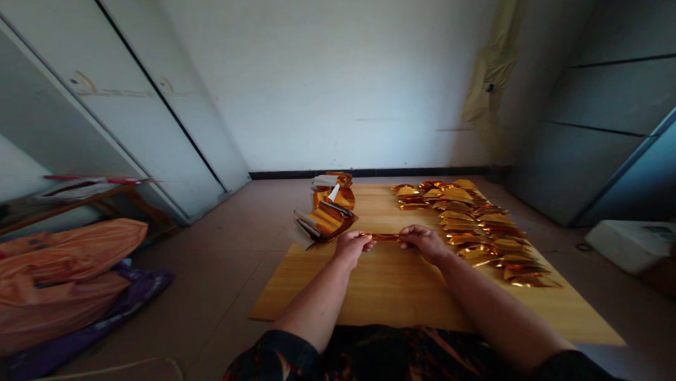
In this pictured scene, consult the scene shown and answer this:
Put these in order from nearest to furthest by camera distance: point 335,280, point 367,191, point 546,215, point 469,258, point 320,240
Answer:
point 335,280 < point 469,258 < point 320,240 < point 367,191 < point 546,215

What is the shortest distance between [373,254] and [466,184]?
1.703 feet

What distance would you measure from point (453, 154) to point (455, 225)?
1522 mm

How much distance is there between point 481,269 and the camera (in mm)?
389

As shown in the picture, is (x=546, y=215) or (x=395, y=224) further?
(x=546, y=215)

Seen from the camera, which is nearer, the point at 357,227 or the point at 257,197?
the point at 357,227

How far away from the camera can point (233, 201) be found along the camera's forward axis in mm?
1931

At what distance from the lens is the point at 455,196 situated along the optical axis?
2.016 feet

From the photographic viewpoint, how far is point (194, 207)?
5.402 feet

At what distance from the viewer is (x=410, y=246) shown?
45.5 centimetres

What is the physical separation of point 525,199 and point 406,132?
3.814 feet

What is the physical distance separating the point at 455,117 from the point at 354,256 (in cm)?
165.8

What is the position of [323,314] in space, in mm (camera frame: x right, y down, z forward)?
(-19, 243, 313)

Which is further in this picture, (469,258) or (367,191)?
(367,191)

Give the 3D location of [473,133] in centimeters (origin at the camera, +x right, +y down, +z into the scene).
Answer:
(115.6, -64.6, 147.7)

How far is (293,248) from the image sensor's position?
538 mm

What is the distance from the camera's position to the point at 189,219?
1634 mm

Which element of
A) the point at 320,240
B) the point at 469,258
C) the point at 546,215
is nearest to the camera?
the point at 469,258

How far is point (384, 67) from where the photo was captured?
4.168ft

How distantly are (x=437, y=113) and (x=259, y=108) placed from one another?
1457mm

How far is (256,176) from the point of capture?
7.222ft

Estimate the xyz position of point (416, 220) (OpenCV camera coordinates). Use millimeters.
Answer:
(234, 119, 560)

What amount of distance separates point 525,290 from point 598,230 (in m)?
1.17
